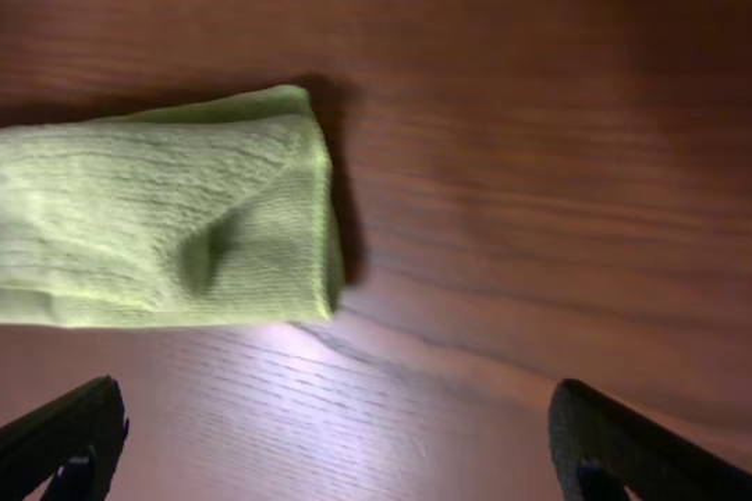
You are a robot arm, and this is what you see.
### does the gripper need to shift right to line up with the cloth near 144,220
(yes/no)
no

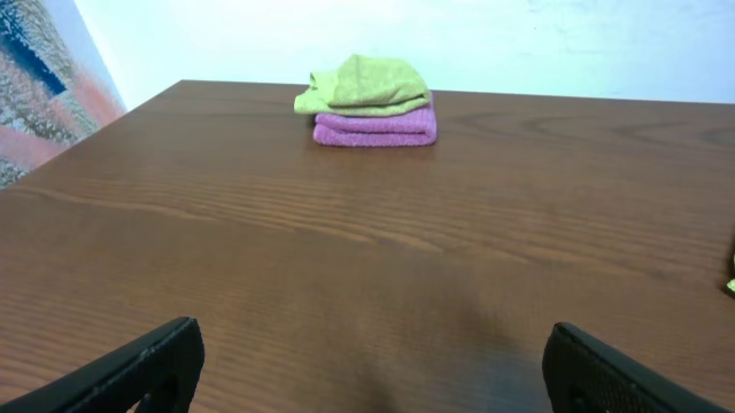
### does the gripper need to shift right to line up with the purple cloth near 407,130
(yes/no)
yes

